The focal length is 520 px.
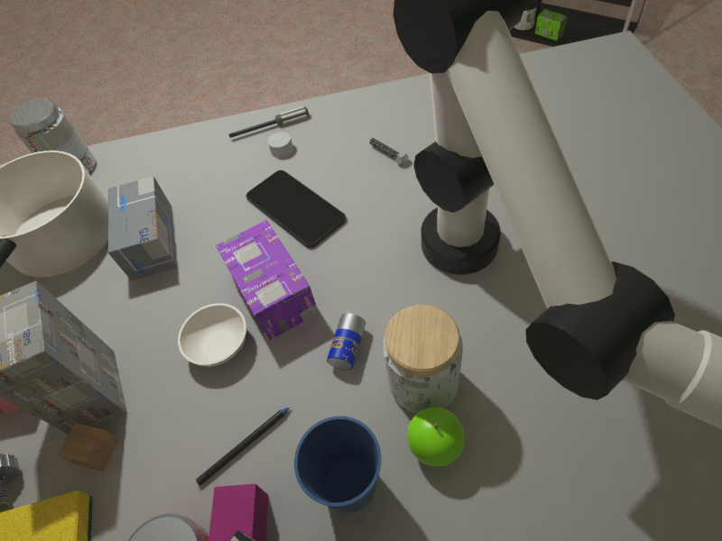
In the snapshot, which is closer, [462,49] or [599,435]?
[462,49]

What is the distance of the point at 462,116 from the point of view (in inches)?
20.43

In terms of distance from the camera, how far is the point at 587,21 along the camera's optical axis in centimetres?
218.6

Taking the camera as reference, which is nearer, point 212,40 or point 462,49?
point 462,49

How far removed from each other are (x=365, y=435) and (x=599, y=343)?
232 millimetres

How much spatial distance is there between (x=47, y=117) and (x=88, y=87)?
180.2 cm

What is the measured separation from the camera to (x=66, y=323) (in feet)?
1.889

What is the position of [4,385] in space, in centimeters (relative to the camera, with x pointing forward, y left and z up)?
(50.6, 34.5, -11.1)

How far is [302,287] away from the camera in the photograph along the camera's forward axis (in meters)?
0.630

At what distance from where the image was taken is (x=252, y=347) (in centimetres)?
66.6

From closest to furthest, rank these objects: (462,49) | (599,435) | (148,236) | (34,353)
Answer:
(462,49) < (34,353) < (599,435) < (148,236)

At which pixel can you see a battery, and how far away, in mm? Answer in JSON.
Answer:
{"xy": [347, 342], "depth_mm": 620}

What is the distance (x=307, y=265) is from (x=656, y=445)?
467 mm

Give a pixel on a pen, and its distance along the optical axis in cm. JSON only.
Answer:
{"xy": [241, 446], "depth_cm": 58.5}

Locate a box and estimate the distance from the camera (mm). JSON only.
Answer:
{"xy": [55, 362], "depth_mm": 515}

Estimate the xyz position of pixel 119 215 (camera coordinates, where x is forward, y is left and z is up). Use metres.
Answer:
(0.733, 0.338, 0.076)

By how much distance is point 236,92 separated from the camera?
86.38 inches

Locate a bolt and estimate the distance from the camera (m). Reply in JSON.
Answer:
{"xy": [396, 155], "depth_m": 0.820}

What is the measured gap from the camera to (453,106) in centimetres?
51.3

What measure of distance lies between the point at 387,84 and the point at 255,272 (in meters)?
0.488

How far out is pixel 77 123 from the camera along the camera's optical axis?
7.189 ft
